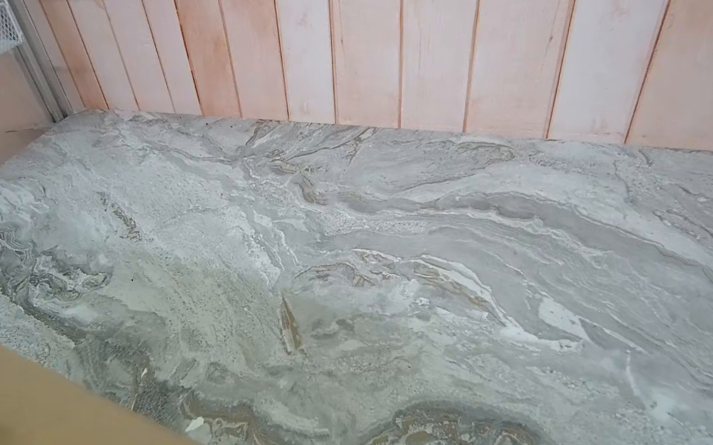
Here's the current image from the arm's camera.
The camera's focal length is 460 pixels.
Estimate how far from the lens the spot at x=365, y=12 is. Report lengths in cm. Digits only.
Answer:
49.1
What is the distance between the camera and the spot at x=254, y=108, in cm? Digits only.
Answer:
59.5
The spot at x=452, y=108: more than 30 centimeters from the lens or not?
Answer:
Yep
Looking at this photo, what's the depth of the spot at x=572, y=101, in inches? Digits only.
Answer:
19.0
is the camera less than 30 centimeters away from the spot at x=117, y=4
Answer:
Nope
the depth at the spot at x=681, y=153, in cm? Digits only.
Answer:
46.8
